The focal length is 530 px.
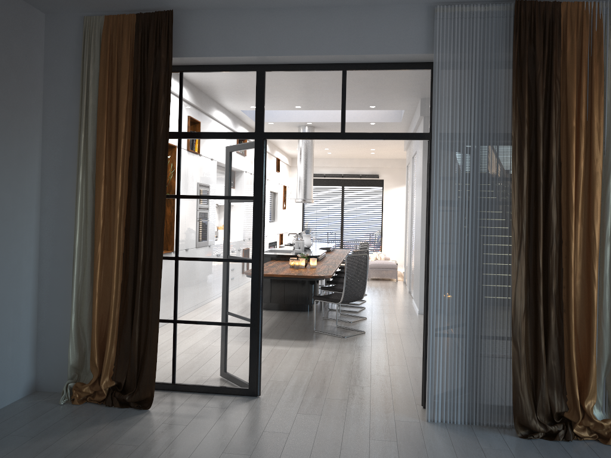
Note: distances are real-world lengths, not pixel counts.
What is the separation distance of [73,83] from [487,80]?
3228 millimetres

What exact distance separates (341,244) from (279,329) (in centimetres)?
1015

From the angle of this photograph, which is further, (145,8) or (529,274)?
(145,8)

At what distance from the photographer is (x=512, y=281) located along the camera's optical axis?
3.63 meters

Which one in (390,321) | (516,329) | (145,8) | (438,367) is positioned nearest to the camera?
(516,329)

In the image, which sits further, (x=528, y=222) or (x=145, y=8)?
(x=145, y=8)

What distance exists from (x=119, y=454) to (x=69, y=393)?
1095 mm

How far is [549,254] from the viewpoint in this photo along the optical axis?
3.69 metres

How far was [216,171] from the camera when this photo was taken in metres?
4.35

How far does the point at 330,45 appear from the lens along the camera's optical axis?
4.02 metres

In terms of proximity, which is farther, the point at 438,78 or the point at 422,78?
the point at 422,78

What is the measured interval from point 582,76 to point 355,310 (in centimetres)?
545

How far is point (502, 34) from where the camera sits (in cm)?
383

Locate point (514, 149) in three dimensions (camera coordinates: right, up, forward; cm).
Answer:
(146, 46, 369)

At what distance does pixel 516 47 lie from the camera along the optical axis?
371 centimetres

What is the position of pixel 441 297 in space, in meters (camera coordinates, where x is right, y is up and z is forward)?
(0.99, -0.60, 3.87)

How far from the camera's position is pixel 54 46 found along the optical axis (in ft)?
14.1

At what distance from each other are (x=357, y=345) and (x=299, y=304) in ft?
7.26

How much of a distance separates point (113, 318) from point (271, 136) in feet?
6.17

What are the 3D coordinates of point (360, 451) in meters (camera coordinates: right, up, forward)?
(0.34, -1.49, 3.34)

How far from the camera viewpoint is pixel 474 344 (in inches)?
150

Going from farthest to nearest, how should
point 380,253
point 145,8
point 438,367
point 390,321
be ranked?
point 380,253 > point 390,321 > point 145,8 > point 438,367

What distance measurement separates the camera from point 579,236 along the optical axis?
3691 millimetres
